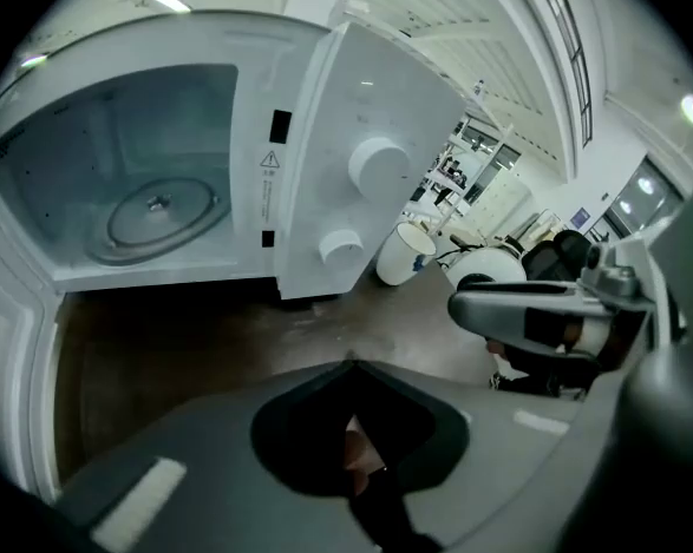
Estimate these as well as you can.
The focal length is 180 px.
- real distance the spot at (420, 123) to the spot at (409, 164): 2.7 centimetres
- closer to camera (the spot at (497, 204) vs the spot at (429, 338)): the spot at (429, 338)
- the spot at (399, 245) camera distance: 24.2 centimetres
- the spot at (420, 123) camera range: 8.1 centimetres
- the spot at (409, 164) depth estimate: 9.6 centimetres
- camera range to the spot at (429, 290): 31.2 centimetres
